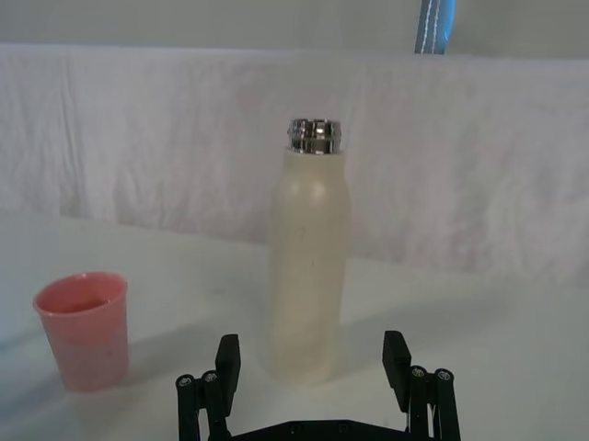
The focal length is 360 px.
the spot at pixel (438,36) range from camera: 68.2cm.
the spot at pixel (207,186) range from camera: 67.1cm.
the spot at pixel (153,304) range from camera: 43.0cm.
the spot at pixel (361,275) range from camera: 52.1cm.
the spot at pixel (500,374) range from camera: 34.2cm.
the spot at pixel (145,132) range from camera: 66.5cm.
